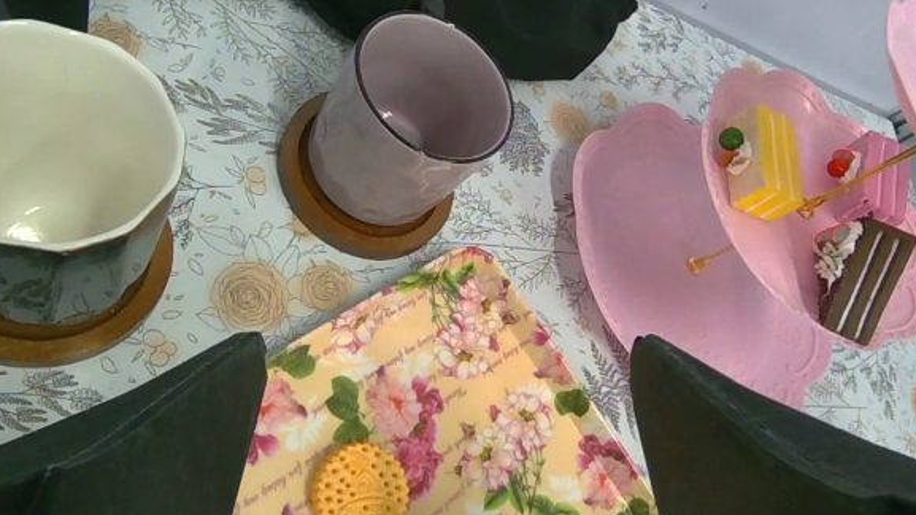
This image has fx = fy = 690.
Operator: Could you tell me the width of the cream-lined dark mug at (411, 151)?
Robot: The true width of the cream-lined dark mug at (411, 151) is 8.0 cm.
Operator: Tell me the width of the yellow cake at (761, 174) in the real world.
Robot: In reality, the yellow cake at (761, 174) is 4.5 cm wide.
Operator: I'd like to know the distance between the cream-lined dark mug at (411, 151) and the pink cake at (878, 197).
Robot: The cream-lined dark mug at (411, 151) and the pink cake at (878, 197) sit about 30.3 cm from each other.
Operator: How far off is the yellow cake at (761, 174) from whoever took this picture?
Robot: By my estimate, the yellow cake at (761, 174) is 39.6 cm from the camera.
